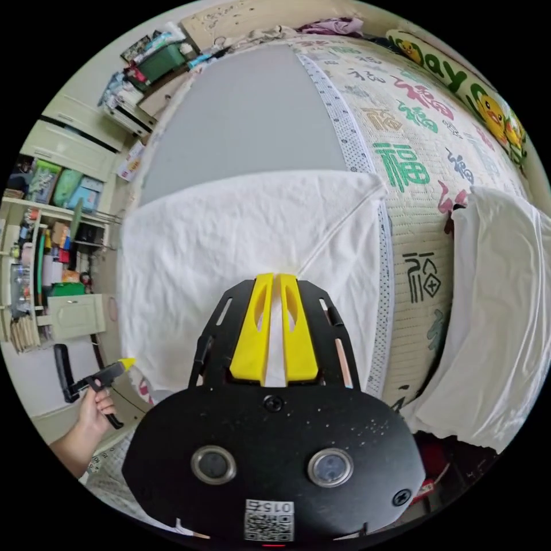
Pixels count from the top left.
Tell me whether the point at [390, 360] is closer to the camera than the point at [177, 185]. Reply YES or NO. YES
Which sits closer to the camera, the point at [174, 266] or the point at [303, 221], in this frame? In this photo, of the point at [174, 266] and the point at [303, 221], the one closer to the camera is the point at [303, 221].
Tell me the depth offset from the point at [367, 316] to the point at [220, 243]. Give it in centimetres. Relative to the camera, the point at [220, 243] is deeper than the point at [367, 316] by 3.3cm.
Need depth of the point at [354, 298] from the camera. Give it in centimetres. The camera sees the point at [354, 298] at a depth of 20.7cm.
Not the pixel distance, the real one: how far is the point at [220, 243] from the point at [354, 298] (centimetres)? A string stretched from the point at [220, 243] to the point at [354, 298] would measure 21.3cm.
